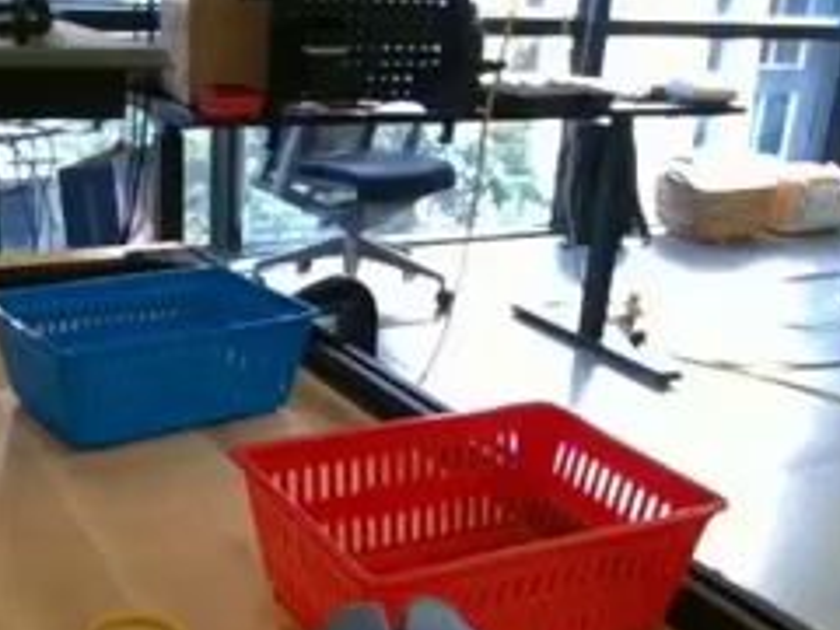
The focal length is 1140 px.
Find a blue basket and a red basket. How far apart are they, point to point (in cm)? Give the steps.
Blue basket: pixel (145, 355), depth ≈ 55.6 cm
Red basket: pixel (495, 509), depth ≈ 49.4 cm
Offset in the image plane ≈ 17.6 cm
Depth offset = 55.6 − 49.4 = 6.2 cm
Distance = √(offset in the image plane² + depth offset²) = √(17.6² + 6.2²) = 18.7 cm
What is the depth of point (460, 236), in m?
4.135
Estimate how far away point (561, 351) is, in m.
3.352
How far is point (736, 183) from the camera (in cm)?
440.8
